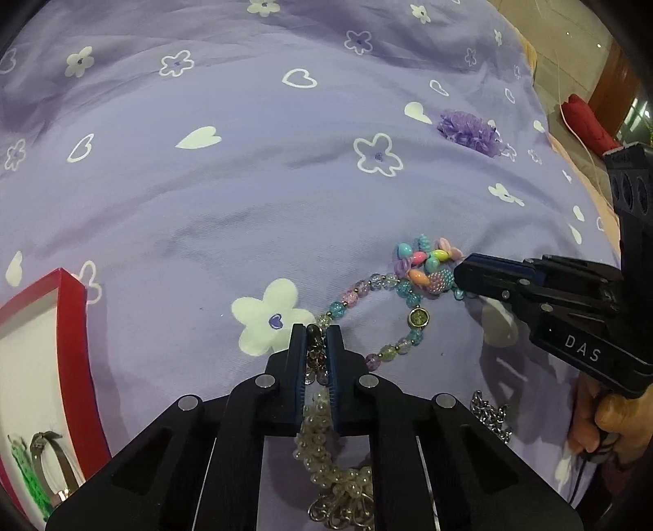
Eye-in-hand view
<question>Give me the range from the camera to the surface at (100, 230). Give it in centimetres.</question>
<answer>Depth: 13.3 centimetres.</answer>
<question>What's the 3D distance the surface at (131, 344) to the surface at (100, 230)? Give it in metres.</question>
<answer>My estimate is 0.091 metres.</answer>
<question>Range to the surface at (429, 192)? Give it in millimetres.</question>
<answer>The camera is 174 millimetres from the surface at (429, 192).</answer>
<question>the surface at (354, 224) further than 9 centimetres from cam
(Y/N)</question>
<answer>Y</answer>
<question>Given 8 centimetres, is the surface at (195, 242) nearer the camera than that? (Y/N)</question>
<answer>N</answer>
